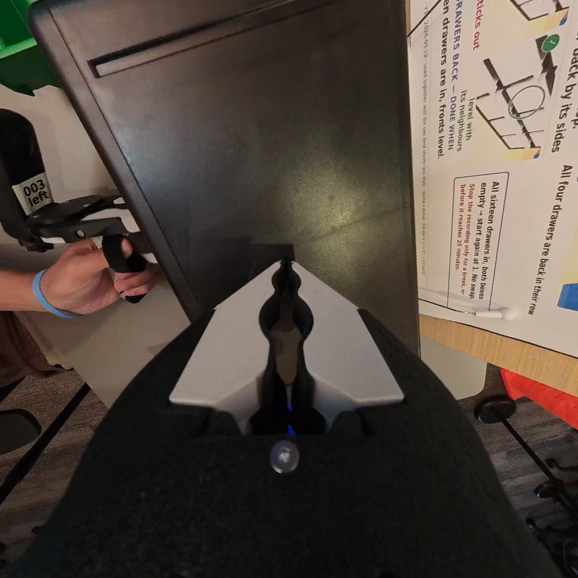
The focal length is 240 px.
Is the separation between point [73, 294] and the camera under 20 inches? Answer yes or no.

yes

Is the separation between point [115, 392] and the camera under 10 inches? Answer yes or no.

no

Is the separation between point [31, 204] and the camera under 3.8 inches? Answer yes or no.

no

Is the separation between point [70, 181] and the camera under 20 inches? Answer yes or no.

yes

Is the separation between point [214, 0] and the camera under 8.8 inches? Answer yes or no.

yes

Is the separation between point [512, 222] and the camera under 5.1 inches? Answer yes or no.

no

